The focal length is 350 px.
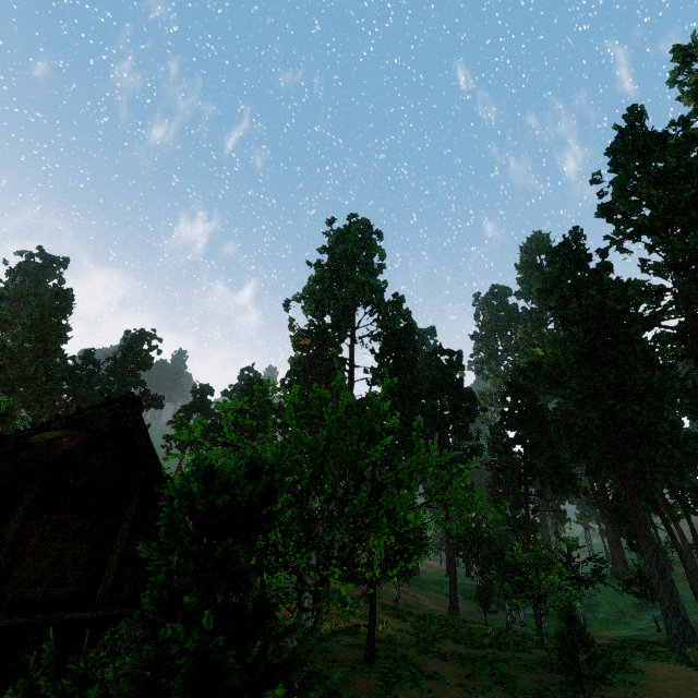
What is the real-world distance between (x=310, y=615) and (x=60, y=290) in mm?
66594

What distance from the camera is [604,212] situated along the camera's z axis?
32.1m

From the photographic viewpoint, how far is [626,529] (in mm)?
47531

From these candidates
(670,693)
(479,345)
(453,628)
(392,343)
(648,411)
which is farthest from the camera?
(479,345)

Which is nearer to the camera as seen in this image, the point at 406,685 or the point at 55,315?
the point at 406,685

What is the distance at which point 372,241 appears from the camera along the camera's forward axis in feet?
171

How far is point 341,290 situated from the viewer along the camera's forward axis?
4456cm

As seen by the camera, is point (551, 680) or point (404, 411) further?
point (404, 411)

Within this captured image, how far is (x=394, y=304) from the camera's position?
4709 centimetres

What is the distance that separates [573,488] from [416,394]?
57.4ft

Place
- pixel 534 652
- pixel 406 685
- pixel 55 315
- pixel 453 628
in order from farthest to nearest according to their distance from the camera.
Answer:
pixel 55 315 → pixel 453 628 → pixel 534 652 → pixel 406 685

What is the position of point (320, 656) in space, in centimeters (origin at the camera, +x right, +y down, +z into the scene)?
(-136, 1443, 1641)

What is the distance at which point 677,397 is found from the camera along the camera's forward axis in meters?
28.1

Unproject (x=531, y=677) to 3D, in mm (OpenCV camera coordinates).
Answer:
(8997, 16194, 17188)

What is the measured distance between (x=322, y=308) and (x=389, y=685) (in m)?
36.4

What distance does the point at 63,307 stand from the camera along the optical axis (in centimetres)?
5575

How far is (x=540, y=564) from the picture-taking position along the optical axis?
42.3 m

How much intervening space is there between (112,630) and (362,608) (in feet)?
88.9

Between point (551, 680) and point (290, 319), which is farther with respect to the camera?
point (290, 319)

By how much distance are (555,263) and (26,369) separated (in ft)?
234

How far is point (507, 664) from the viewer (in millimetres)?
18250

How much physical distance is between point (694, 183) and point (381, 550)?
3708cm

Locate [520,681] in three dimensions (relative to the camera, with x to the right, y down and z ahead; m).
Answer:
(8.28, 16.01, 16.83)
